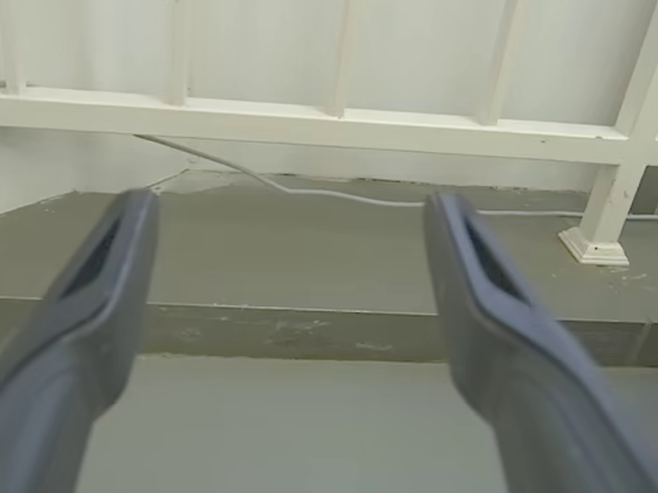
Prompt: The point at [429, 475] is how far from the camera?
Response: Estimated at 71.1 centimeters.

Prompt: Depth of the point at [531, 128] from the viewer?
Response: The camera is 84.4 centimeters from the point at [531, 128].

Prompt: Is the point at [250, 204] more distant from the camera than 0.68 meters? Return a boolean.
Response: True

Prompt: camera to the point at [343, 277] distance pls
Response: I'd say 84.7 centimeters.

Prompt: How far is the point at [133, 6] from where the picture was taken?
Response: Approximately 85.8 centimeters.

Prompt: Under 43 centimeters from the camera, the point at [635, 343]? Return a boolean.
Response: False

